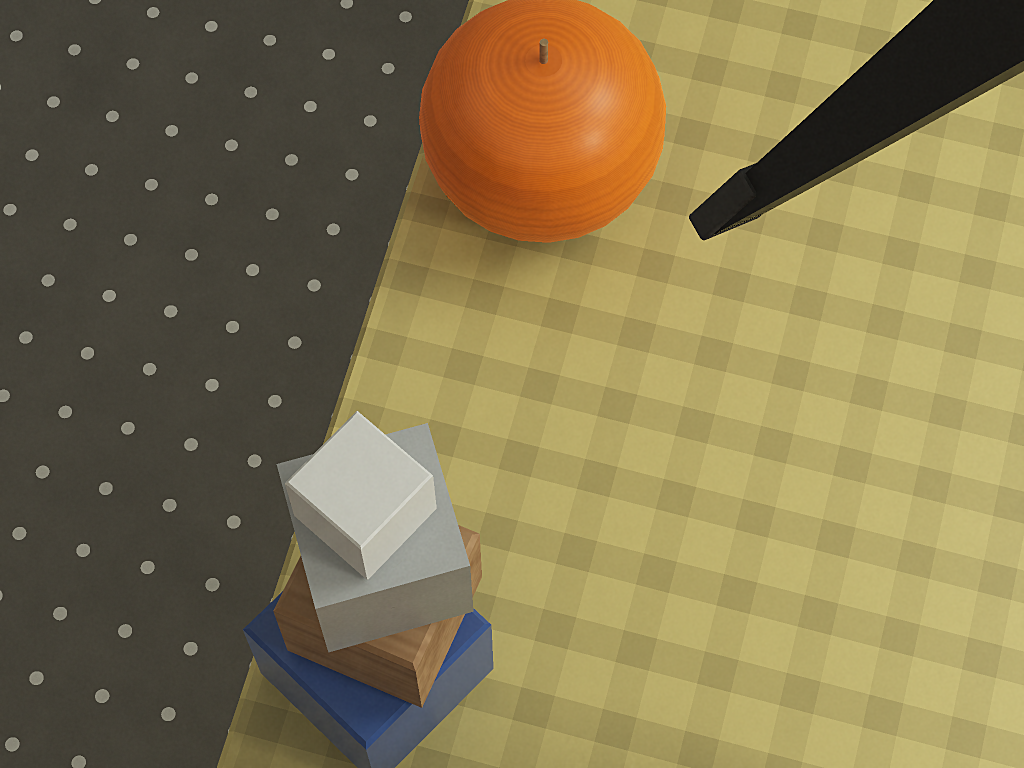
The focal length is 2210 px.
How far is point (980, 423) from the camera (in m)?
0.68
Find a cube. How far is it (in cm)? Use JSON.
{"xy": [362, 494], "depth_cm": 51.2}
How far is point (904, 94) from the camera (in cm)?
38.7
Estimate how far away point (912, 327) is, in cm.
69.4
